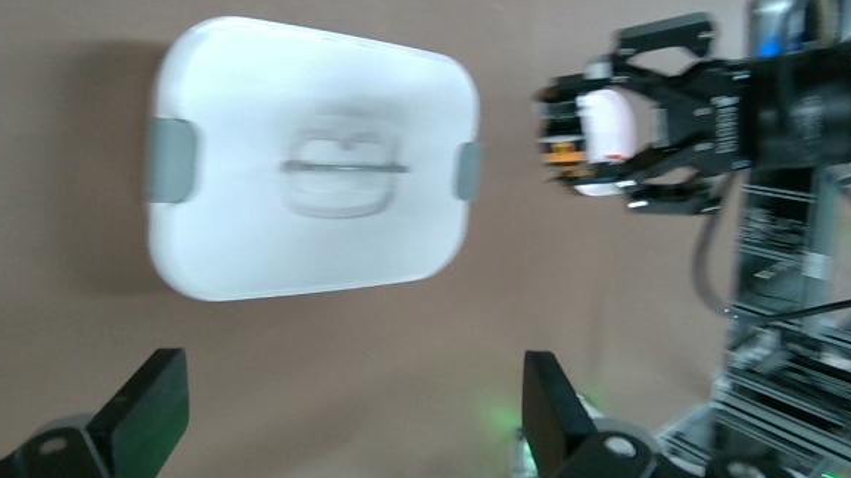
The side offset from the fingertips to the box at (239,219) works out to 12 cm to the left.
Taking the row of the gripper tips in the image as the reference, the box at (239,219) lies above it.
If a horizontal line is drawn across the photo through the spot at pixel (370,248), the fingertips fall below it.
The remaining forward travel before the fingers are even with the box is 32 cm.
